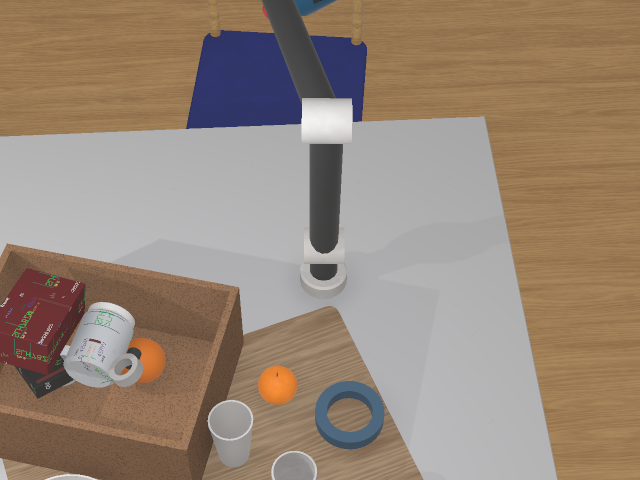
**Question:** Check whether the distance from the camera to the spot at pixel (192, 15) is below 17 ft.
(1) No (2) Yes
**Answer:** (2) Yes

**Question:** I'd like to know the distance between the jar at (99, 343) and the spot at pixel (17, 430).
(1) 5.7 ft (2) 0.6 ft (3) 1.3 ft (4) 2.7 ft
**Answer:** (2) 0.6 ft

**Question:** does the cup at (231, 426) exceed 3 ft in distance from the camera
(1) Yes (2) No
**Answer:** (1) Yes

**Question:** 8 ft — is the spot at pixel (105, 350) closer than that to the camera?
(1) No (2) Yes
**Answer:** (2) Yes

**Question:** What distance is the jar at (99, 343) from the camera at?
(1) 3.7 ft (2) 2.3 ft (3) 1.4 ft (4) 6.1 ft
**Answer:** (4) 6.1 ft

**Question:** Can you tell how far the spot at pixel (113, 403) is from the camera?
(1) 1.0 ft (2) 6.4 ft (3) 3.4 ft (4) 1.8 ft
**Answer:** (2) 6.4 ft

